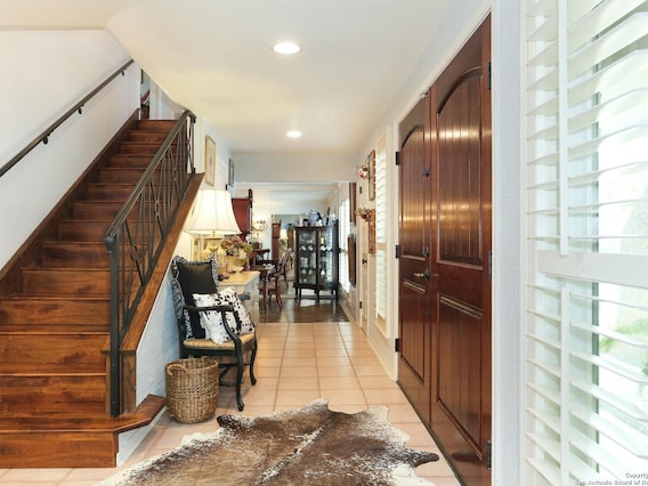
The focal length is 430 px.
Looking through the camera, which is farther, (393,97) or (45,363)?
(393,97)

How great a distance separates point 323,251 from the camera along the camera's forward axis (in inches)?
355

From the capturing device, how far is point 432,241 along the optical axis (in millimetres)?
2541

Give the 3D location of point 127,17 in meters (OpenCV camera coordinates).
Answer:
(-1.08, -1.24, 2.33)

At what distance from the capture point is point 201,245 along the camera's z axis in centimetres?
444

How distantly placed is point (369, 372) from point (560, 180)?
9.89 feet

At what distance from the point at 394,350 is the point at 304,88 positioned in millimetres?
2282

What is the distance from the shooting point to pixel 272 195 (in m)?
11.4

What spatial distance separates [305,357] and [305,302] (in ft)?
13.0

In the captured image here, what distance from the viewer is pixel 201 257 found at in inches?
171

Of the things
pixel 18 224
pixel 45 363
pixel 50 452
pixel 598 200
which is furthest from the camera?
pixel 18 224

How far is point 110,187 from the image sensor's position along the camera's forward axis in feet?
13.3

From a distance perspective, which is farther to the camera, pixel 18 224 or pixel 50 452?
pixel 18 224

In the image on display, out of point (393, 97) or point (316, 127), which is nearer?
point (393, 97)

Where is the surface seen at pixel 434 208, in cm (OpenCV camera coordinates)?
(64, -20, 253)

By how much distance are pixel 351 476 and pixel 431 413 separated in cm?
73

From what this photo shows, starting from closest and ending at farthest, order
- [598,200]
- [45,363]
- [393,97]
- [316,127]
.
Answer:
[598,200] < [45,363] < [393,97] < [316,127]

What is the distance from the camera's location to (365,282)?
546 centimetres

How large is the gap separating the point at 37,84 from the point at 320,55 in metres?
2.27

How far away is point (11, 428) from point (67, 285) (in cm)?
120

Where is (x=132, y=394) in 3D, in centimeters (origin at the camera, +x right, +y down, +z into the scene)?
(-108, 85, 240)

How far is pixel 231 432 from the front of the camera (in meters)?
2.60

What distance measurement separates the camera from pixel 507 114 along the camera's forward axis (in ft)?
5.29
